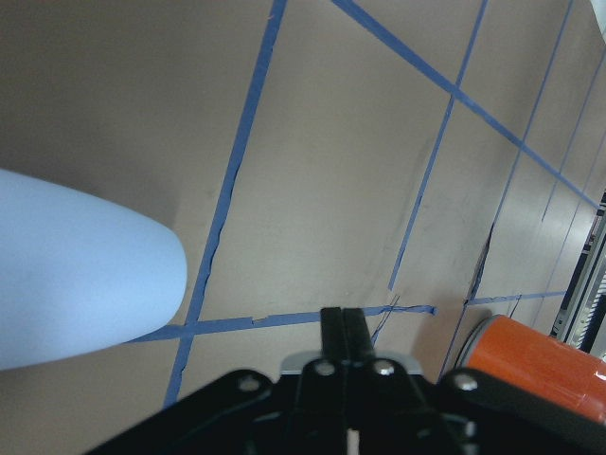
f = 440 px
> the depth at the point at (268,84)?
Approximately 278mm
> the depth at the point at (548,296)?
Approximately 1042mm
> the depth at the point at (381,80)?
Approximately 357mm
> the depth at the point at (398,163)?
Approximately 412mm
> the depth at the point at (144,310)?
Approximately 205mm
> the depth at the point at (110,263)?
Approximately 187mm
